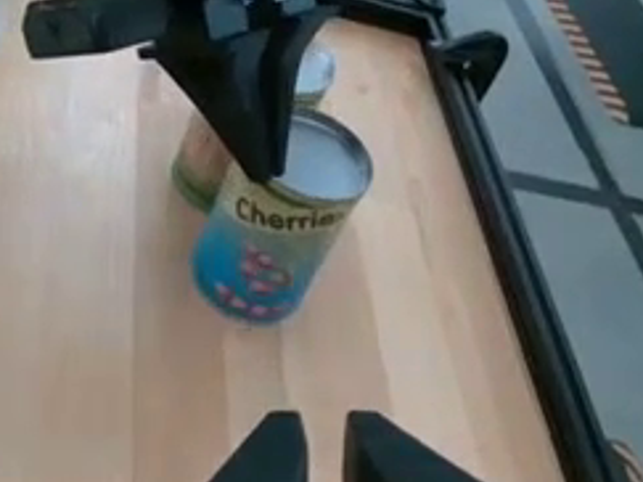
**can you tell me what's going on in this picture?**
a black gripper is right at a tilted can labelled cherries, with another can behind it on a light wooden surface.

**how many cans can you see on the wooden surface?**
two cans

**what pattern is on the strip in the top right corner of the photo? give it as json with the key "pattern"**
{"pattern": "stripes"}

**distance camera the point at 522,41**
About 2.973 m from the camera.

**Camera distance of the point at 512,154?**
Around 2.430 m.

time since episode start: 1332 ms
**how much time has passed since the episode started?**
it's been 1332 ms since the episode started.

**Tell which is farther away: the blue-labelled can at pixel 284,231 or the point at 205,51.**
I'd go with the blue-labelled can at pixel 284,231.

